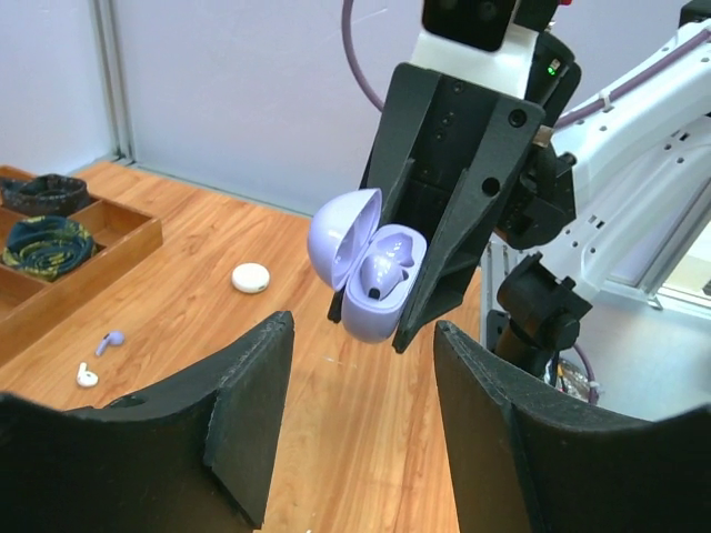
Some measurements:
Facing the same way as the lens, would the loose lilac earbud seen at (109, 341) be off to your left or right? -> Left
After mirroring the image left-to-right, is the white earbud seen at (84, 376) on the right or left side? -> Right
